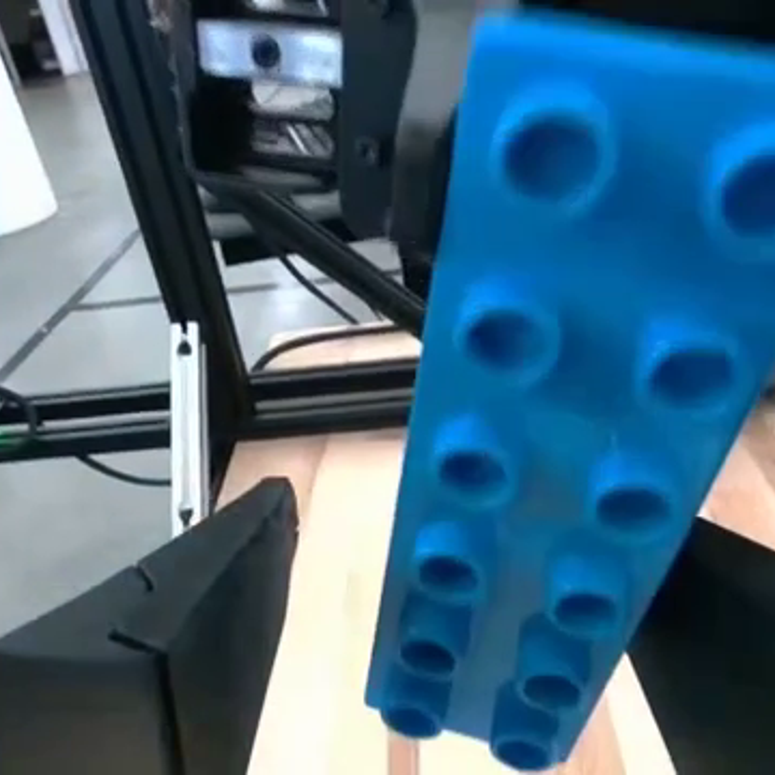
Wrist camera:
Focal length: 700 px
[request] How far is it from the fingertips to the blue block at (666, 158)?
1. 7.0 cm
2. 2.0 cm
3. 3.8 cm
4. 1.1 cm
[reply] 1. 7.0 cm
